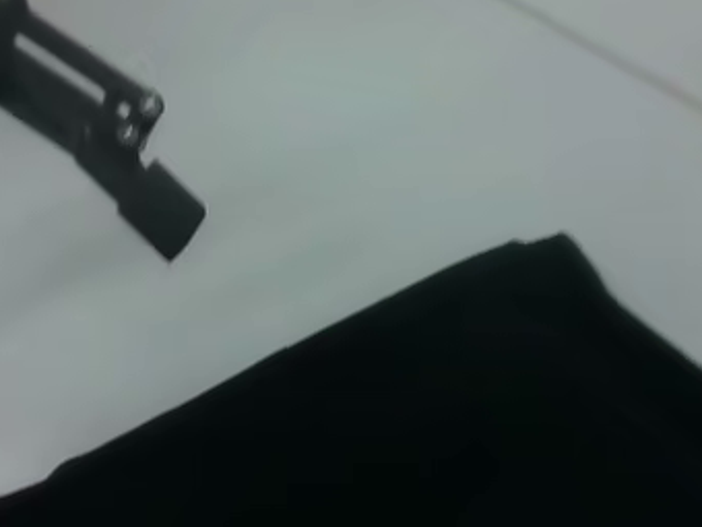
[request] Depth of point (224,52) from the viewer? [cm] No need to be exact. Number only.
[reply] 55
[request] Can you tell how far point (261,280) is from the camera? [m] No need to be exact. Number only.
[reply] 0.43
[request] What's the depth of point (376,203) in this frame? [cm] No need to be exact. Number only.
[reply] 46
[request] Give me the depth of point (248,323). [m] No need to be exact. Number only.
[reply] 0.41
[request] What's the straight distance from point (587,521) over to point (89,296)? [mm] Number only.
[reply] 191
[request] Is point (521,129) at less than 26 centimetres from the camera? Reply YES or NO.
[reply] NO.
